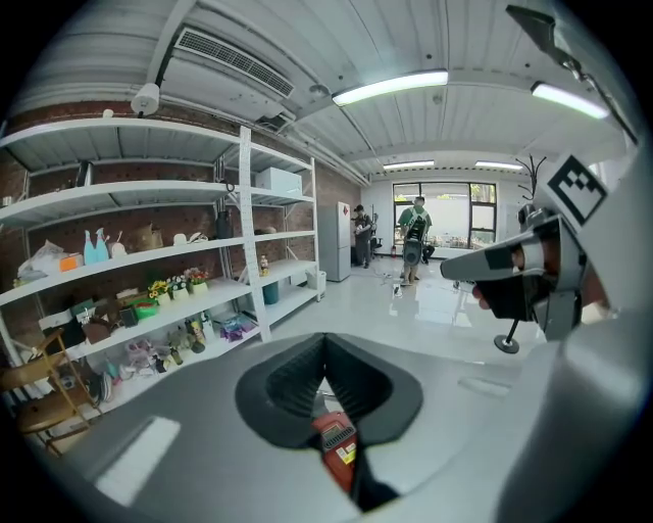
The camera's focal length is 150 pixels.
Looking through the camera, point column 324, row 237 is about 2.66 metres away.
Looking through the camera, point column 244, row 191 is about 1.02 metres away.
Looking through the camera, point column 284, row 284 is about 2.23 metres away.
